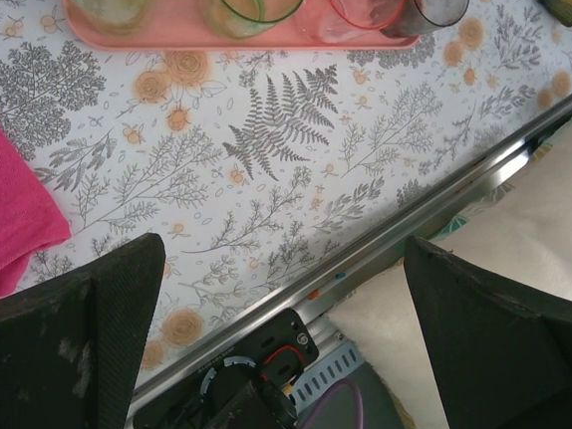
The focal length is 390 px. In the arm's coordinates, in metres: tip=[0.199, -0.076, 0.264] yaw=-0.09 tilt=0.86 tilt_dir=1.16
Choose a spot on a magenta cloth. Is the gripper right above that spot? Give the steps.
Magenta cloth: at (14, 220)
Spot straight below the gripper: (198, 197)
Offset right in the picture ~ -0.153 m
Offset up in the picture ~ -0.013 m
Picture right, in the arm's axes = (cos(yaw), sin(yaw)) = (cos(-0.09), sin(-0.09)) = (0.996, -0.090)
Picture up, in the arm's axes = (-sin(yaw), cos(yaw)) = (0.090, 0.996)
Move = offset right * picture right + offset up * picture up = -0.153 * (0.996, -0.090) + (-0.013) * (0.090, 0.996) = (-0.154, 0.001) m
Goal = tip + move = (0.199, -0.076) + (-0.154, 0.001) = (0.045, -0.075) m
Length of the move = sqrt((-0.154)**2 + 0.001**2) = 0.154 m
Lined up (within 0.02 m)? 0.154 >= 0.02, so no
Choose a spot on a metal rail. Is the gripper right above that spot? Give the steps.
Metal rail: at (377, 250)
Spot straight below the gripper: (198, 197)
Offset right in the picture ~ 0.215 m
Offset up in the picture ~ -0.071 m
Picture right, in the arm's axes = (cos(yaw), sin(yaw)) = (cos(-0.09), sin(-0.09)) = (0.996, -0.090)
Picture up, in the arm's axes = (-sin(yaw), cos(yaw)) = (0.090, 0.996)
Move = offset right * picture right + offset up * picture up = 0.215 * (0.996, -0.090) + (-0.071) * (0.090, 0.996) = (0.208, -0.090) m
Goal = tip + move = (0.199, -0.076) + (0.208, -0.090) = (0.407, -0.166) m
Length of the move = sqrt(0.208**2 + (-0.090)**2) = 0.227 m
Lined up (within 0.02 m)? 0.227 >= 0.02, so no
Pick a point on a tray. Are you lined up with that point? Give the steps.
Tray: at (177, 28)
Spot straight below the gripper: (198, 197)
Offset right in the picture ~ -0.018 m
Offset up in the picture ~ 0.164 m
Picture right, in the arm's axes = (cos(yaw), sin(yaw)) = (cos(-0.09), sin(-0.09)) = (0.996, -0.090)
Picture up, in the arm's axes = (-sin(yaw), cos(yaw)) = (0.090, 0.996)
Move = offset right * picture right + offset up * picture up = -0.018 * (0.996, -0.090) + 0.164 * (0.090, 0.996) = (-0.003, 0.165) m
Goal = tip + move = (0.199, -0.076) + (-0.003, 0.165) = (0.196, 0.089) m
Length of the move = sqrt((-0.003)**2 + 0.165**2) = 0.165 m
Lined up (within 0.02 m)? 0.165 >= 0.02, so no
